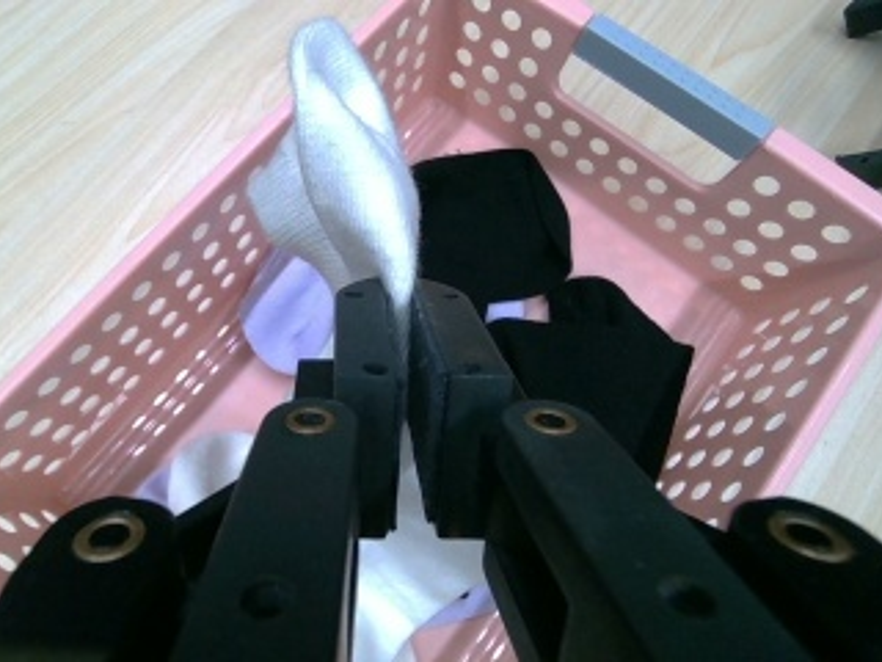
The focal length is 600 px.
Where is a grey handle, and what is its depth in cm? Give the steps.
Pixel: (665, 86)
Edge pixels: (582, 30), (756, 142)
Apparent size = sqrt((756 - 582)**2 + (142 - 30)**2) = 207 px
Actual size ~ 7.8 cm
Depth = focal length * actual size / apparent size = 600 * 7.8 / 207 = 22.6 cm
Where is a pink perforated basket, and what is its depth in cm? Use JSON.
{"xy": [103, 373], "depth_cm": 23.0}
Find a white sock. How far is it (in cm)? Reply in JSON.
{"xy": [351, 194], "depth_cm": 11.4}
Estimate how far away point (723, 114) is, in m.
0.220
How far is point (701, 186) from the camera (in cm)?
24.9
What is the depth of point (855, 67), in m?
0.330
